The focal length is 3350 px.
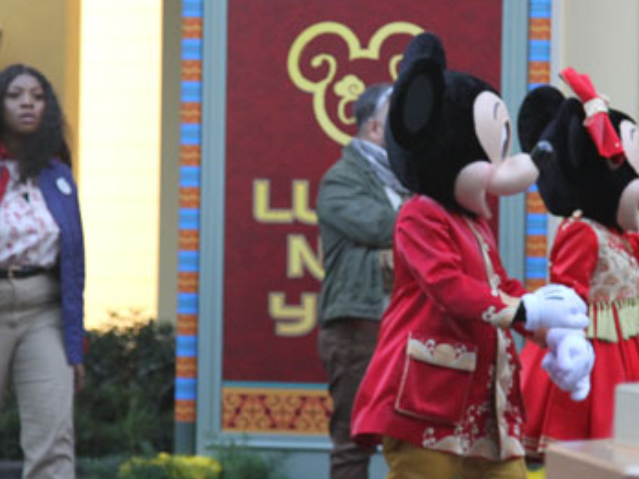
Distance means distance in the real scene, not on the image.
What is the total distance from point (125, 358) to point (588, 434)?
27.9 feet

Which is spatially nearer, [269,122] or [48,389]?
[48,389]

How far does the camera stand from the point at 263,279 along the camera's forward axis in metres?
13.0

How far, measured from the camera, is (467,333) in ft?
29.0

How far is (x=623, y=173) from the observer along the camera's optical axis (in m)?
10.3

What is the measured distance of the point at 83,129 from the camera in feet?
75.2

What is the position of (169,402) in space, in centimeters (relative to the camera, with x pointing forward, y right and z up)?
(1732, -77, -84)

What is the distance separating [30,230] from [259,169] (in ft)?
7.06

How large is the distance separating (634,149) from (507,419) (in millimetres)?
1830

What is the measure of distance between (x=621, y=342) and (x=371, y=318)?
198 centimetres

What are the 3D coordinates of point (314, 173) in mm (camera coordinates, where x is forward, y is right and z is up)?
(12961, -18, 255)

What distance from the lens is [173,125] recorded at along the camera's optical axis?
71.0ft

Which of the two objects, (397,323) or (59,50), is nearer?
(397,323)

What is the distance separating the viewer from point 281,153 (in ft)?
42.5

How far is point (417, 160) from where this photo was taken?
8.98 metres

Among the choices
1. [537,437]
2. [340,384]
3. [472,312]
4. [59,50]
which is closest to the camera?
[472,312]

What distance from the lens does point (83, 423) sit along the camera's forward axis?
1723 cm

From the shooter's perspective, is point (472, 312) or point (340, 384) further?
point (340, 384)

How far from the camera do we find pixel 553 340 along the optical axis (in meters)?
8.54

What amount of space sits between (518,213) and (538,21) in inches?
29.2

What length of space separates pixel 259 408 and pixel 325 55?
4.56 feet

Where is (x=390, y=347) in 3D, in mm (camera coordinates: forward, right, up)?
(8893, 188, -287)

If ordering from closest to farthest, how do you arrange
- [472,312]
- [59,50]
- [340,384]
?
[472,312] → [340,384] → [59,50]
